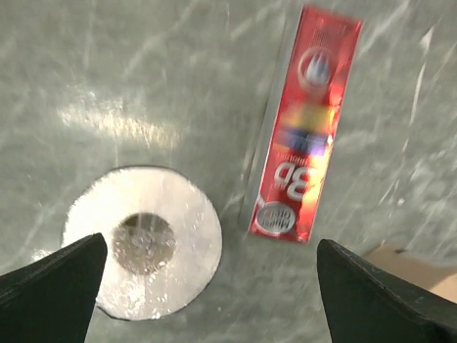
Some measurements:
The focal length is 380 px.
the upright black roll @ (143,241) distance from the red box @ (304,163) (meters) = 0.156
true width of the red box (meters) = 0.056
closer to camera (the red box vs the upright black roll) = upright black roll
the red box longest dimension (meters) = 0.193
